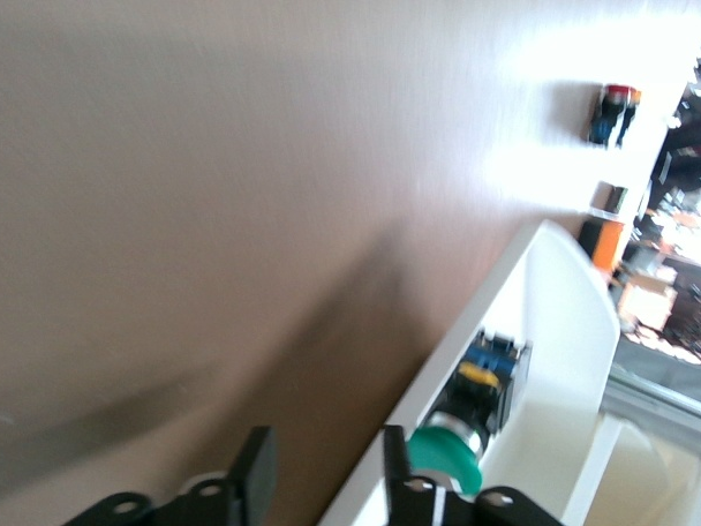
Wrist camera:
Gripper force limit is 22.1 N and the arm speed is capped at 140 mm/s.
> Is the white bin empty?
No, there is a part inside it.
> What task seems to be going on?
Sorting push-button switches into bins
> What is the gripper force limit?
22.1 N
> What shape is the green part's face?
It is round.
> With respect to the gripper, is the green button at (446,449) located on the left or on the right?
right
